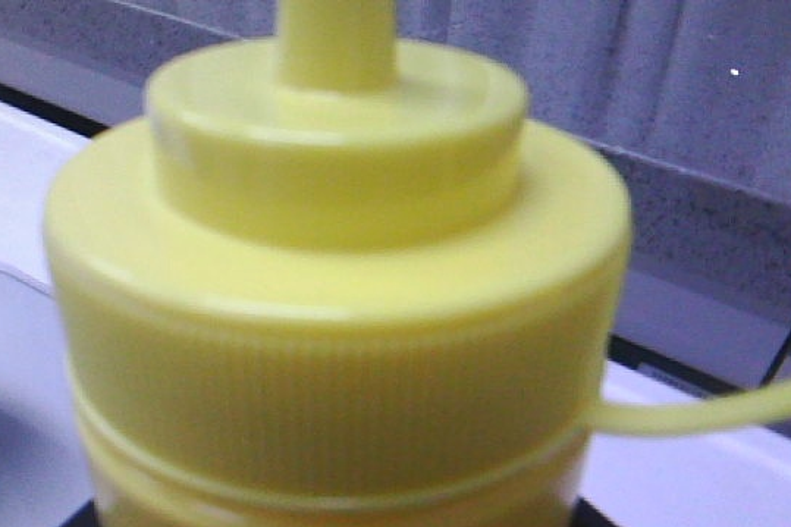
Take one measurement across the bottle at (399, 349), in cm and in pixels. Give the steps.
True size ≈ 6.4 cm
Opposite edges: (102, 522), (629, 216)
Size in pixels = √((629 - 102)² + (522 - 216)²) = 609 px
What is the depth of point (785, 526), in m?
0.271
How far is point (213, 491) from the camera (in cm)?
6.4
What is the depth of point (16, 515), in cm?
20.2
